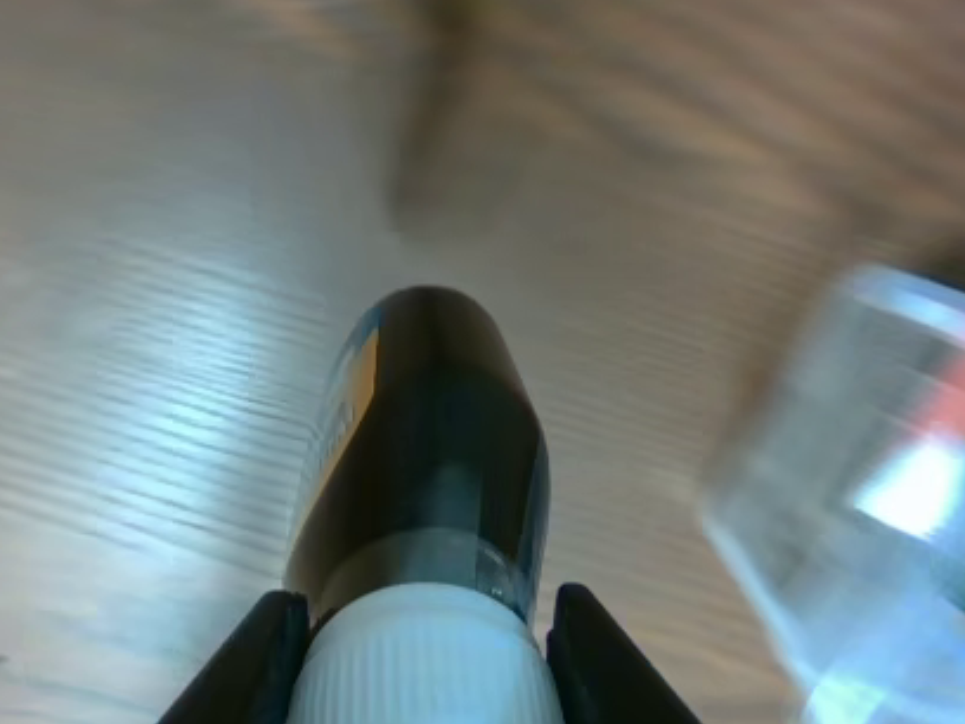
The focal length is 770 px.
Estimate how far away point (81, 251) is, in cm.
23.6
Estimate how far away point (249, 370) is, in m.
0.255
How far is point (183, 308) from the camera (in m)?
0.245
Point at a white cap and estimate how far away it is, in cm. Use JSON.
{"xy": [424, 706], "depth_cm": 7.0}
